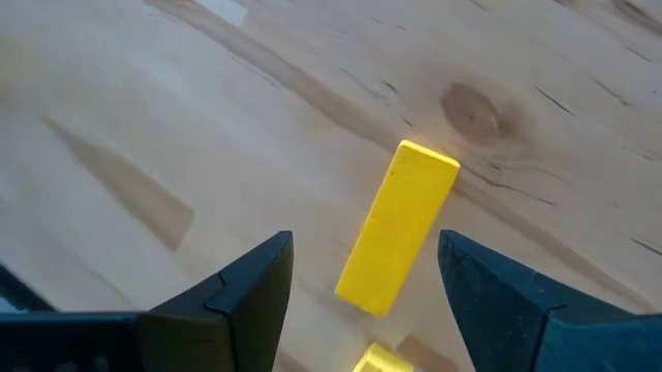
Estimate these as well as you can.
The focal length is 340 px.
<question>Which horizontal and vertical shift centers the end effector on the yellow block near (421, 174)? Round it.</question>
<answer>2 cm right, then 1 cm up</answer>
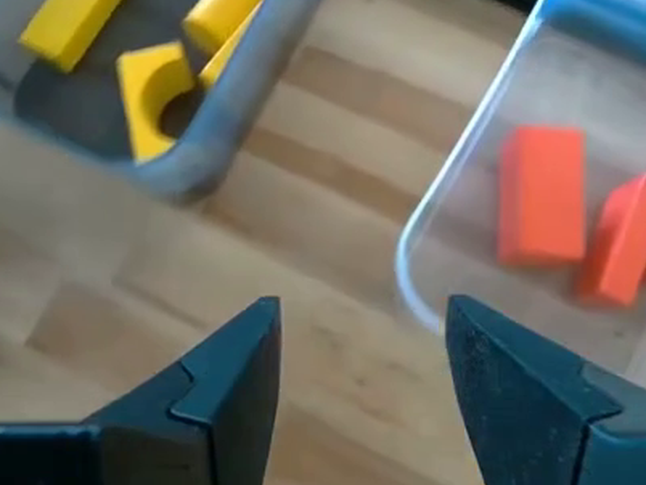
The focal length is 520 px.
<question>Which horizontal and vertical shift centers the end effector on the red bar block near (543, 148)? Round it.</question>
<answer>9 cm right, then 1 cm up</answer>
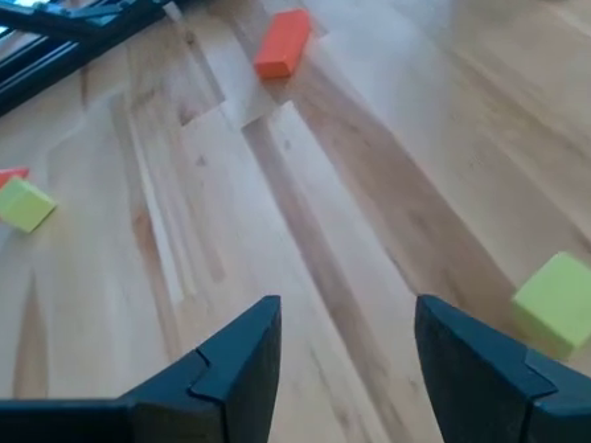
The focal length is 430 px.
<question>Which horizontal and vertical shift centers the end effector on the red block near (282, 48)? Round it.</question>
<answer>4 cm left, then 8 cm up</answer>
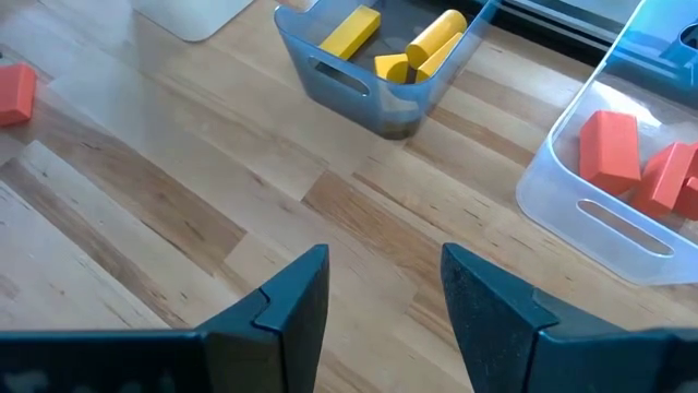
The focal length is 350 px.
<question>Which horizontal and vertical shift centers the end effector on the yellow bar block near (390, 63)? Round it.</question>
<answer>2 cm right, then 6 cm up</answer>
